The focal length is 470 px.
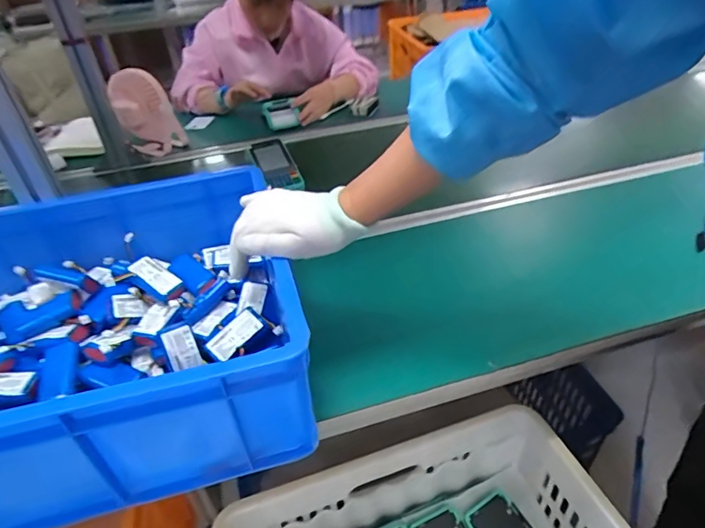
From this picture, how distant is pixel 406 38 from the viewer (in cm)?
181.3

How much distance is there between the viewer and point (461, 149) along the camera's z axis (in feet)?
1.247

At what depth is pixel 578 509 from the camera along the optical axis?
0.609 meters

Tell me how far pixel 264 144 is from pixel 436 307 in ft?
1.790

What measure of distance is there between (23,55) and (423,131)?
180.7 centimetres

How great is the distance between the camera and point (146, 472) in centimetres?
40.2

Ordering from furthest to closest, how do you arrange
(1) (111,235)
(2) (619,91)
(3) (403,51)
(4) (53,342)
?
(3) (403,51) → (1) (111,235) → (4) (53,342) → (2) (619,91)

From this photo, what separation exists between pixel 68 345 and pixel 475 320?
0.478m

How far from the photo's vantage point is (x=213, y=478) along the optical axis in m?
0.424

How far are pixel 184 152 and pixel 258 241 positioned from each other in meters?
0.726

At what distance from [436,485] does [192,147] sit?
904 millimetres

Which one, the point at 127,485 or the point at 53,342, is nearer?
the point at 127,485

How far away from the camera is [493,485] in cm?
71.5

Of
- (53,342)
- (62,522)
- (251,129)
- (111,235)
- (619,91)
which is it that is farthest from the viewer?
(251,129)

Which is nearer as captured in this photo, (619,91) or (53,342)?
(619,91)

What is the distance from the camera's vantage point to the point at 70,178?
978 mm

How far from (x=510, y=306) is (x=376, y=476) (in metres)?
0.297

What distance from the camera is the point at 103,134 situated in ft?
3.361

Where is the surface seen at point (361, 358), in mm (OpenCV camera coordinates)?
(10, 107, 526)

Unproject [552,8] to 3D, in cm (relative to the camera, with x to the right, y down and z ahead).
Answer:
(13.1, -16.7, 30.5)

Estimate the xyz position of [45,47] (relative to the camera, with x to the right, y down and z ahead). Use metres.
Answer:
(-1.102, -0.776, 1.673)

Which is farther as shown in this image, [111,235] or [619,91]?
[111,235]

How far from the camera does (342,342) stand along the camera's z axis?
1.776ft
